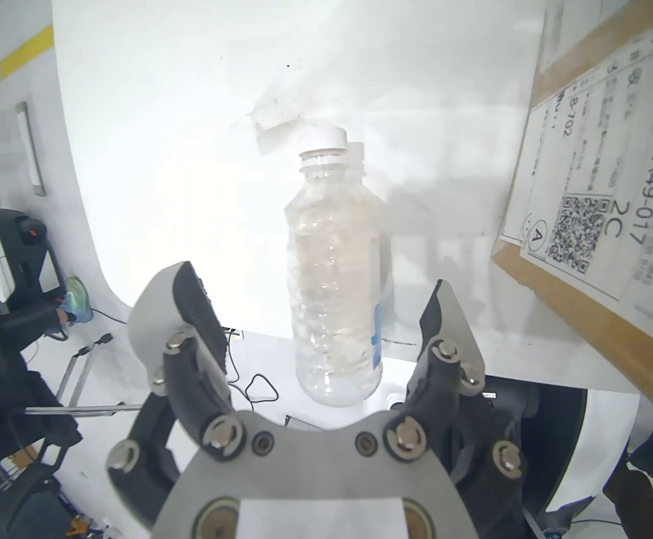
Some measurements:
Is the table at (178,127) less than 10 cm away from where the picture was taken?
No
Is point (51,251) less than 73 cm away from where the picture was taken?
No
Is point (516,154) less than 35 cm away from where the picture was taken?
Yes
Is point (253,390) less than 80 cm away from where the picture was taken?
No
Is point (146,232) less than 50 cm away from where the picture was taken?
Yes
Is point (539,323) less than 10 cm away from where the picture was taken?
No
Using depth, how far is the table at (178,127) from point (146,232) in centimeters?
Around 11.4 cm, point to point.
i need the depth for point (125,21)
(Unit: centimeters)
18.2 cm.
